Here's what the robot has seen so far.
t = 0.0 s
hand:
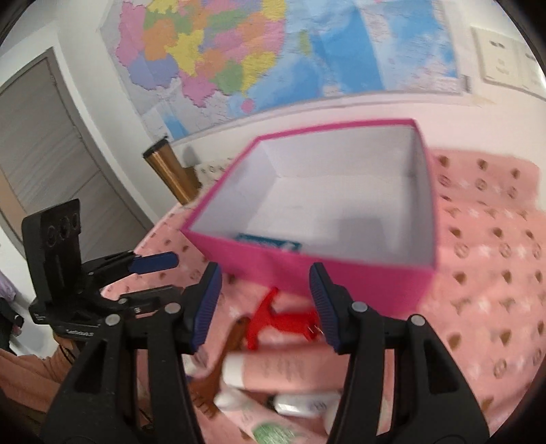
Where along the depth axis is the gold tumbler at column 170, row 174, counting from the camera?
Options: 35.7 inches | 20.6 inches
20.6 inches
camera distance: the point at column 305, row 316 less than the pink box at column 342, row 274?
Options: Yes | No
No
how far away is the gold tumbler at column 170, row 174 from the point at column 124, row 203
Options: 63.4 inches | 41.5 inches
41.5 inches
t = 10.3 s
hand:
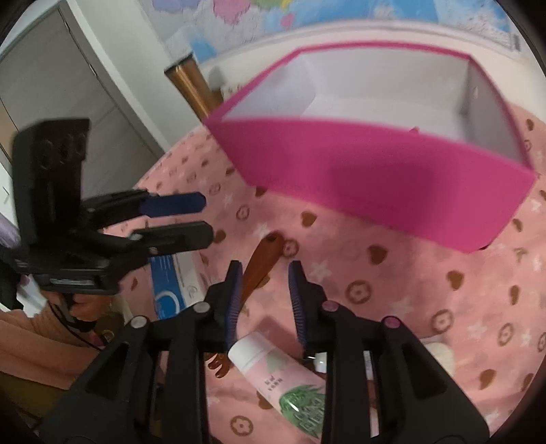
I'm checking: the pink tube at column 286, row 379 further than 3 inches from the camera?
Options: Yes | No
Yes
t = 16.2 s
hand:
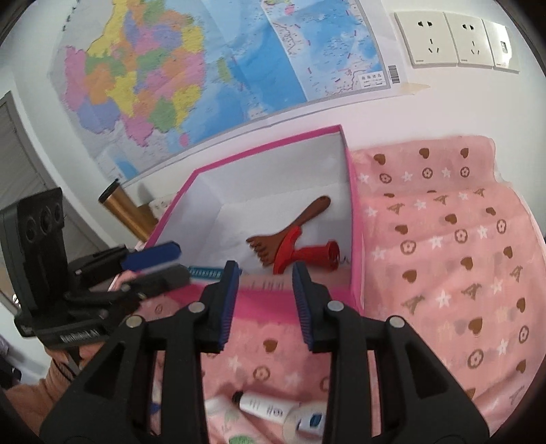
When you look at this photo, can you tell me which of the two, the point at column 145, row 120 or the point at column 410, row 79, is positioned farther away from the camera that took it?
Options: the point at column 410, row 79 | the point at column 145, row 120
the point at column 145, row 120
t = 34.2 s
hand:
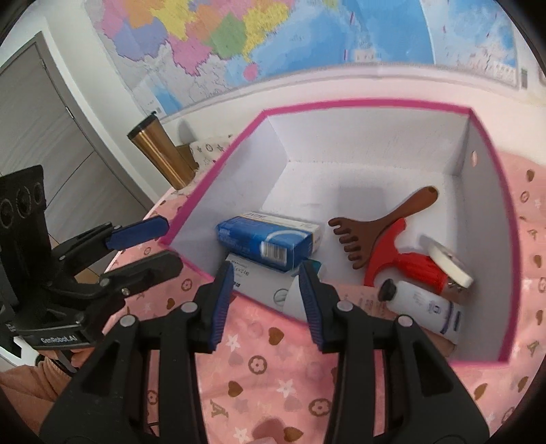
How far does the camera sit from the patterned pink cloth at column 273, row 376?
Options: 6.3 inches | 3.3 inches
6.3 inches
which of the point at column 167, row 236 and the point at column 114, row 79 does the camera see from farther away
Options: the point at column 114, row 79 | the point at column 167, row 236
the point at column 114, row 79
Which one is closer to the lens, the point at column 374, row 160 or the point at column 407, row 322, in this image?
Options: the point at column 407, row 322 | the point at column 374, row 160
the point at column 407, row 322
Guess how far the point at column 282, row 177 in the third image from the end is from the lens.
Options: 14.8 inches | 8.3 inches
8.3 inches
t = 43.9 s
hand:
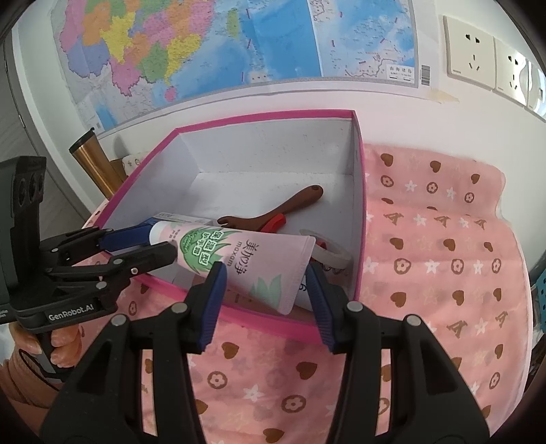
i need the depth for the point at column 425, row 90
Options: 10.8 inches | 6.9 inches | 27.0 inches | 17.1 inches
6.9 inches
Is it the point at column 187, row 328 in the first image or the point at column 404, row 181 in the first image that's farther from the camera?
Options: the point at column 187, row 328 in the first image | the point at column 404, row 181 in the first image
the point at column 404, row 181 in the first image
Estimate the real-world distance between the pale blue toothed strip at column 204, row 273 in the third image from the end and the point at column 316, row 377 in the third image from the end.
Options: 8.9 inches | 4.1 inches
8.9 inches
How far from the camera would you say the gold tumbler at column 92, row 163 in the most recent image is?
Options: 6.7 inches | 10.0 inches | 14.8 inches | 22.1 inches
14.8 inches
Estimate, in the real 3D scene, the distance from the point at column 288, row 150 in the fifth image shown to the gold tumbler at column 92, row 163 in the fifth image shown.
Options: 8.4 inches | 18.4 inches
18.4 inches
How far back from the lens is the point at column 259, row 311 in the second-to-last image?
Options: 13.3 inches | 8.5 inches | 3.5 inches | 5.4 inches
8.5 inches
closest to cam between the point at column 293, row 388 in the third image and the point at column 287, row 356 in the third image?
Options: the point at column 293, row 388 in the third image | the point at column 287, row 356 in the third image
the point at column 293, row 388 in the third image
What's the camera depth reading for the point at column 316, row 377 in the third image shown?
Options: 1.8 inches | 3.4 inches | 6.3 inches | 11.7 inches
6.3 inches
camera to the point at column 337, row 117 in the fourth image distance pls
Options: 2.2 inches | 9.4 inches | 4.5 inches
9.4 inches
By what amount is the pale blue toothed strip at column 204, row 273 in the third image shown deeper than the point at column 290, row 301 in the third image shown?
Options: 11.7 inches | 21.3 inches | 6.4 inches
6.4 inches
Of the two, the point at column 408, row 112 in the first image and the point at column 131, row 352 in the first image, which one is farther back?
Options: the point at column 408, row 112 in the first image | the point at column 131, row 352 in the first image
the point at column 408, row 112 in the first image
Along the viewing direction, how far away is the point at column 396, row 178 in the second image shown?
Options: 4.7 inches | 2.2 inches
4.7 inches
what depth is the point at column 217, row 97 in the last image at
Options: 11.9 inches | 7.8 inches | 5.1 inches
11.9 inches
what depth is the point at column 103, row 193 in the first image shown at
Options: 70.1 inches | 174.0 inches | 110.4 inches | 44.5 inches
44.5 inches
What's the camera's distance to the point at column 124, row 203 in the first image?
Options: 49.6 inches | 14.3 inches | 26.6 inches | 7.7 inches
49.6 inches
